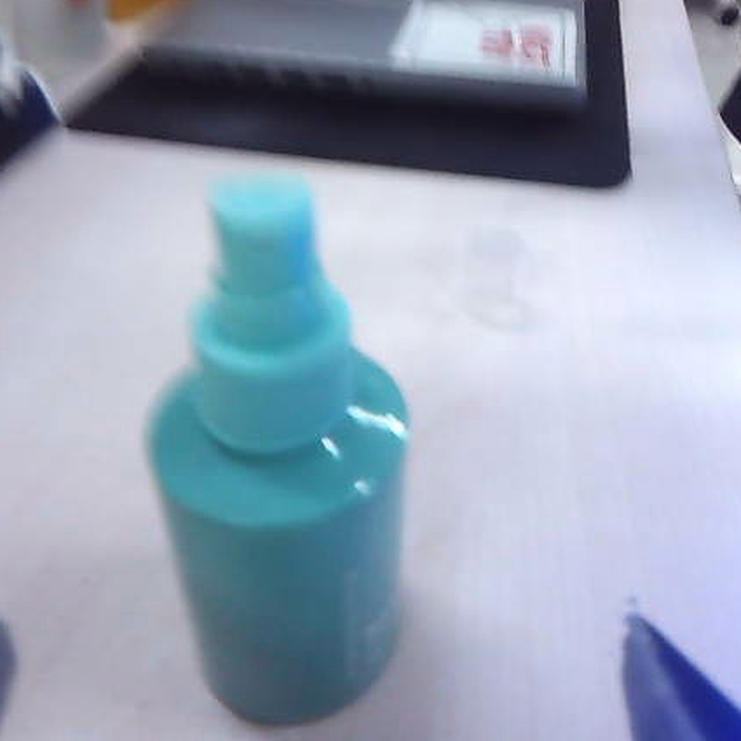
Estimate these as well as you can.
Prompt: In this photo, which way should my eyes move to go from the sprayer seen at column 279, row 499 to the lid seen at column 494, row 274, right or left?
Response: Right

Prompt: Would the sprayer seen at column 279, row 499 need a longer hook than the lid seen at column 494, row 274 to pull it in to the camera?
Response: No

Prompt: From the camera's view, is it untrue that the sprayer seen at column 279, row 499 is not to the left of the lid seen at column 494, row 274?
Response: Yes

